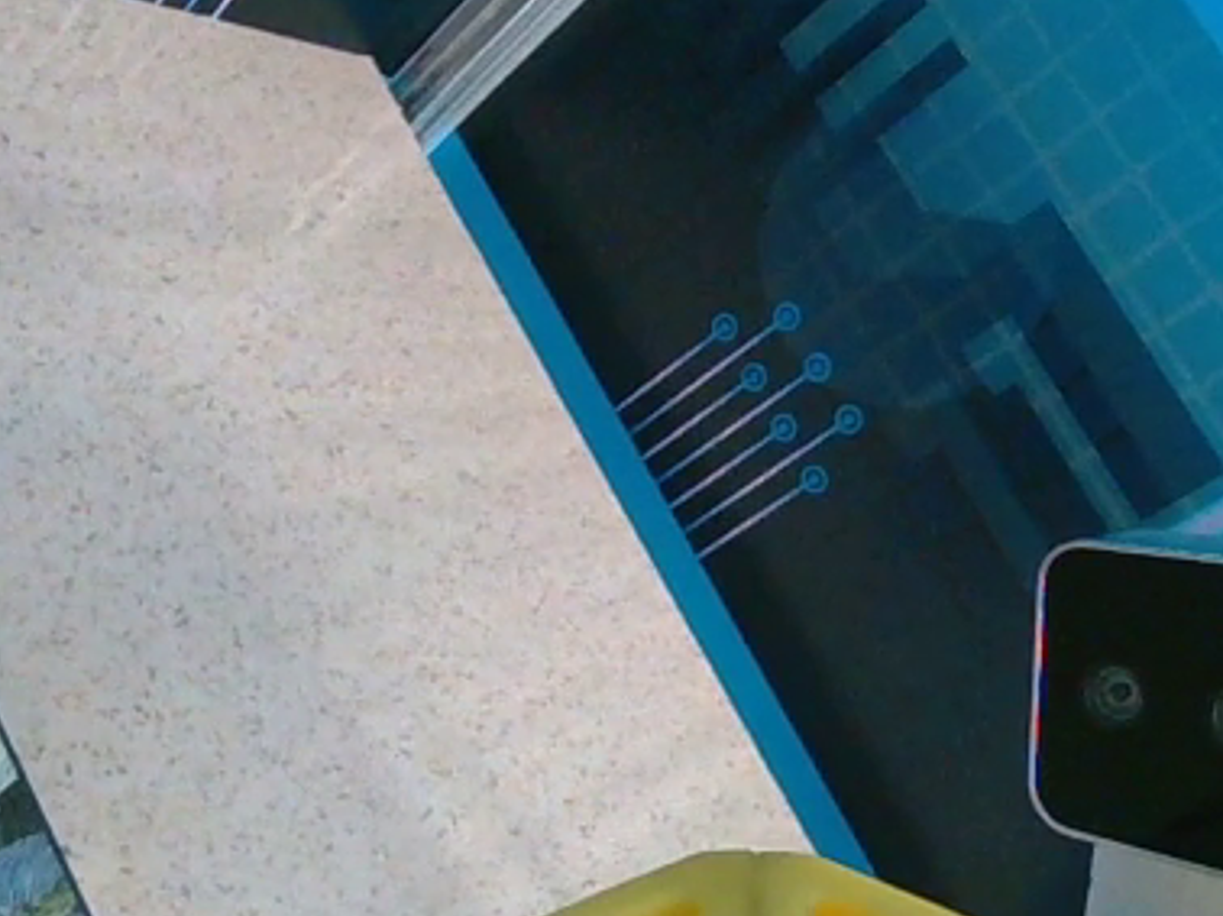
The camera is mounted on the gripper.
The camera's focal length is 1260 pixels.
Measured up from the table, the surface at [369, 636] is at 0 centimetres.
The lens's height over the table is 40 centimetres.
